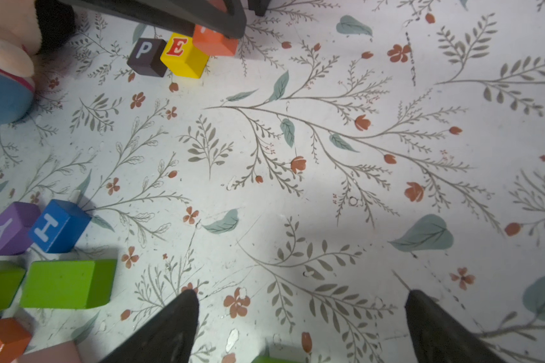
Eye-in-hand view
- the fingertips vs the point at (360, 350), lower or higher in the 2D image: higher
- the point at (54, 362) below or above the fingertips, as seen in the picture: below
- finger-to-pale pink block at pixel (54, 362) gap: 17.4 cm
